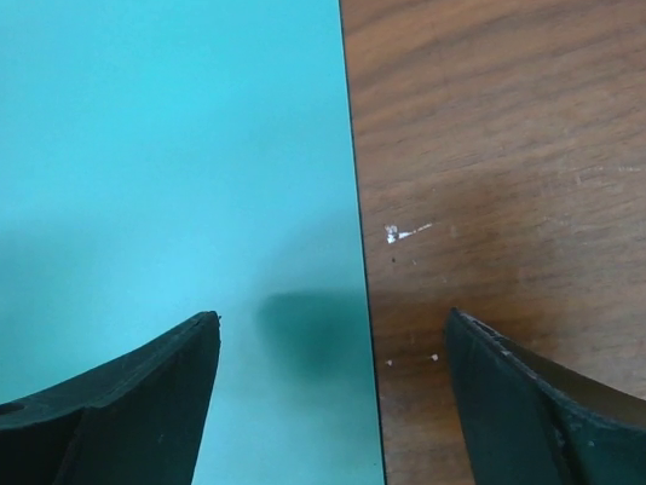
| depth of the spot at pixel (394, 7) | 0.156 meters |
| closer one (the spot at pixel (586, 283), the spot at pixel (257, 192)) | the spot at pixel (586, 283) |
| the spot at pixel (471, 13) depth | 0.148 meters |
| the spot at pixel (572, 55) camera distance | 0.139 meters |
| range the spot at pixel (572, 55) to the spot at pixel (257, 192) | 0.108 meters |
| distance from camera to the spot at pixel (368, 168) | 0.159 meters |
